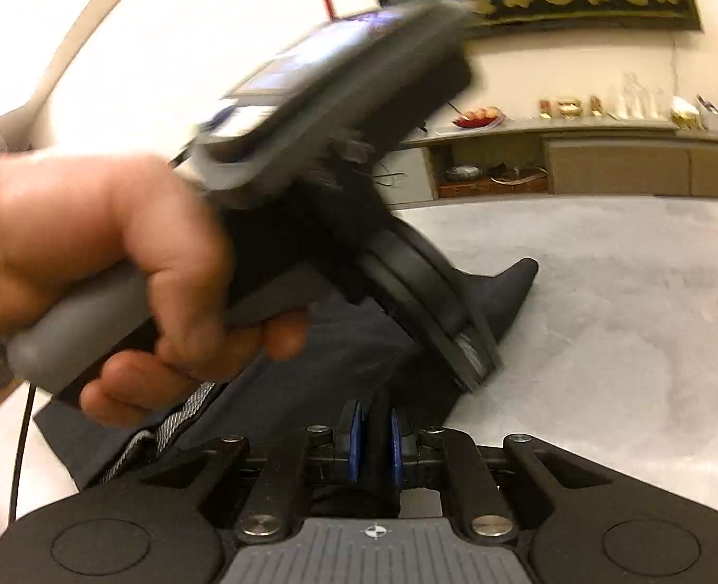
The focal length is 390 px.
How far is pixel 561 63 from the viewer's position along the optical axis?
129.0 cm

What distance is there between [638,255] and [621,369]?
0.597 ft

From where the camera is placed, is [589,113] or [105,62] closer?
[589,113]

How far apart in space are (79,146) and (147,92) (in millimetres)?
1244

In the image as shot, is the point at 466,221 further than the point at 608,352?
Yes

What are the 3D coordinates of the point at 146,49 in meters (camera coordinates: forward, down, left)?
(2.052, -1.692, 1.452)

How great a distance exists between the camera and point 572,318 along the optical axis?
272mm

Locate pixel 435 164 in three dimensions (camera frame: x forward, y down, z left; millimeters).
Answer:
(1501, -512, -299)

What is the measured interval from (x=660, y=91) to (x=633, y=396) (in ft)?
5.437

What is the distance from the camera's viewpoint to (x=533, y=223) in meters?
0.450

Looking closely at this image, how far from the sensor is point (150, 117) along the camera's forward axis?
7.714 feet

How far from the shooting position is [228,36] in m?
1.830

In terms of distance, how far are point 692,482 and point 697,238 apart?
0.328 m

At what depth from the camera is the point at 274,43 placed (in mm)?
1770

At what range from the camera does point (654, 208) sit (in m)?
0.407

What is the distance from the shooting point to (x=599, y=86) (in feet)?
4.170

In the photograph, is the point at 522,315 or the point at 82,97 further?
the point at 82,97

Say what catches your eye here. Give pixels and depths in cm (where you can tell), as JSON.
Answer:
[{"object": "grey marbled table", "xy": [642, 335], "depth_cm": 22.9}, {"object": "long sideboard", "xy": [616, 157], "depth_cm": 112.0}, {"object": "black garment", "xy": [376, 345]}, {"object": "grey zipper strip", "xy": [171, 429]}]
